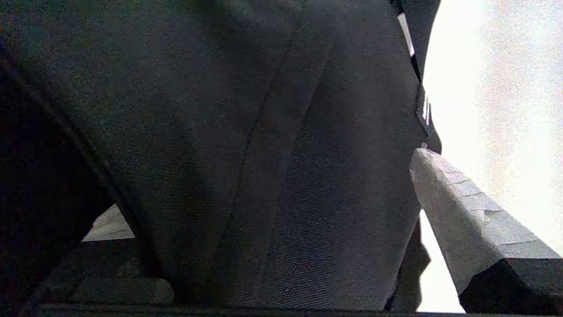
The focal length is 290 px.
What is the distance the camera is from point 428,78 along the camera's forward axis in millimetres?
272

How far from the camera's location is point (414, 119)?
205mm

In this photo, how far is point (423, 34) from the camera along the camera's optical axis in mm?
270

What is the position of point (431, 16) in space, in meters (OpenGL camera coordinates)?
(0.143, 0.142, -0.274)

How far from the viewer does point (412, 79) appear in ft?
0.697

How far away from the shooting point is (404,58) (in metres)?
0.212

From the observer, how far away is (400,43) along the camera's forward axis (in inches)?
8.50

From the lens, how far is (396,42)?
0.689 ft

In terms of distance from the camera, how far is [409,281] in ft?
0.833

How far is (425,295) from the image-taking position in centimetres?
25.8
